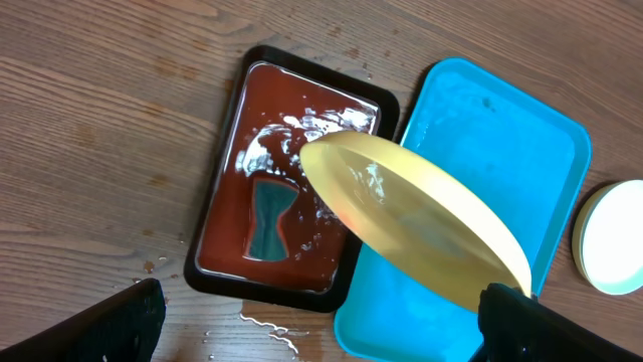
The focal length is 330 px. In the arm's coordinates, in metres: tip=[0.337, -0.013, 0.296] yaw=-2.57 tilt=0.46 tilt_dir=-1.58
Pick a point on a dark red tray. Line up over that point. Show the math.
Dark red tray: pixel (226, 181)
Where the gripper would land: (254, 192)
Offset right in the picture ~ -0.031 m
Offset up in the picture ~ 0.013 m
Picture right, in the arm's axes = (cos(yaw), sin(yaw)) = (cos(-2.57), sin(-2.57)) = (-0.841, -0.541)
Picture up, in the arm's axes = (-sin(yaw), cos(yaw)) = (0.541, -0.841)
Move = offset right * picture right + offset up * picture up = -0.031 * (-0.841, -0.541) + 0.013 * (0.541, -0.841) = (0.033, 0.006) m
New position = tip + move = (0.337, -0.013) + (0.033, 0.006) = (0.370, -0.007) m
Distance to move = sqrt(0.033**2 + 0.006**2) = 0.034 m
Lined up before the move (within 0.02 m)? 0.034 >= 0.02, so no
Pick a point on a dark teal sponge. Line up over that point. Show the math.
Dark teal sponge: pixel (267, 217)
Where the gripper would land: (254, 192)
Offset right in the picture ~ 0.014 m
Offset up in the picture ~ -0.029 m
Picture right, in the arm's axes = (cos(yaw), sin(yaw)) = (cos(-2.57), sin(-2.57)) = (-0.841, -0.541)
Picture up, in the arm's axes = (-sin(yaw), cos(yaw)) = (0.541, -0.841)
Move = offset right * picture right + offset up * picture up = 0.014 * (-0.841, -0.541) + (-0.029) * (0.541, -0.841) = (-0.027, 0.017) m
New position = tip + move = (0.337, -0.013) + (-0.027, 0.017) = (0.310, 0.004) m
Distance to move = sqrt((-0.027)**2 + 0.017**2) = 0.032 m
Lined up before the move (within 0.02 m)? 0.032 >= 0.02, so no
